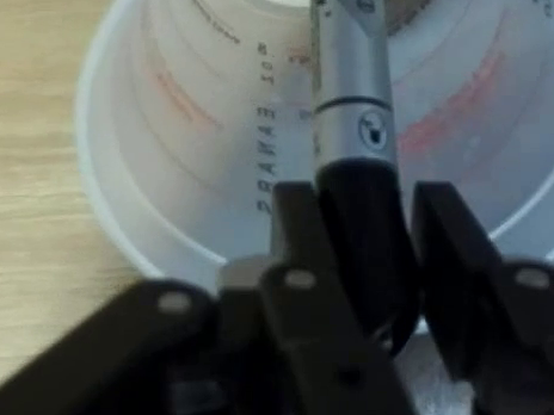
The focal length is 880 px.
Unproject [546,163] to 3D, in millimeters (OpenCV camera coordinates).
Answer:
(58, -10, 195)

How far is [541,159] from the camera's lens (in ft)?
0.64

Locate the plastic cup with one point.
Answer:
(196,167)

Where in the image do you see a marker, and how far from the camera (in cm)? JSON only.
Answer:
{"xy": [351, 54], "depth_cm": 18.2}

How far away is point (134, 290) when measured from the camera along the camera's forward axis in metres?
0.12

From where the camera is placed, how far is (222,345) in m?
0.12

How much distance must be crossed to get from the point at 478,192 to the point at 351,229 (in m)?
0.05

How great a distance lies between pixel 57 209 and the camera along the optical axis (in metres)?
0.29

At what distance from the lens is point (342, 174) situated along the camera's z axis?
0.17 metres

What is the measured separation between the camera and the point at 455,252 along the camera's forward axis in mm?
144

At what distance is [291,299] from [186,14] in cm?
12.9

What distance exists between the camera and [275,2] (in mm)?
245

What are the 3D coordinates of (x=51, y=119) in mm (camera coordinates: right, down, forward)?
(-71, -28, 269)

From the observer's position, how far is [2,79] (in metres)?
0.26
